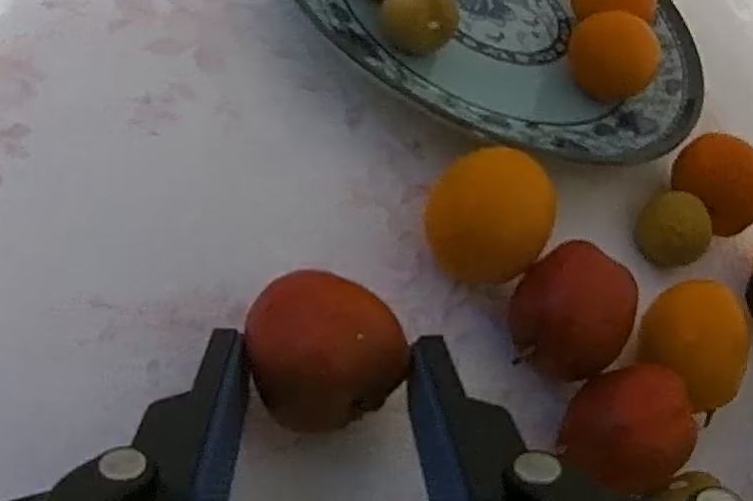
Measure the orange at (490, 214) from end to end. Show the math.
True span ≈ 3.3 cm
Endpoints: (490, 148), (490, 283)
Span in pixels = 283 - 148 = 135 px
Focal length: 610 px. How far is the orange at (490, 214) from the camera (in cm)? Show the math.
Depth = focal length · true span / span in pixels = 610 · 3.3 / 135 = 14.9 cm
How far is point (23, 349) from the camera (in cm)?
12.2
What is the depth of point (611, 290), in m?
0.128
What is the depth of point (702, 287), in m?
0.135
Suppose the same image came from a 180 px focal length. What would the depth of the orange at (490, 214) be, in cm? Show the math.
Depth = focal length · true span / span in pixels = 180 · 3.3 / 135 = 4.4 cm
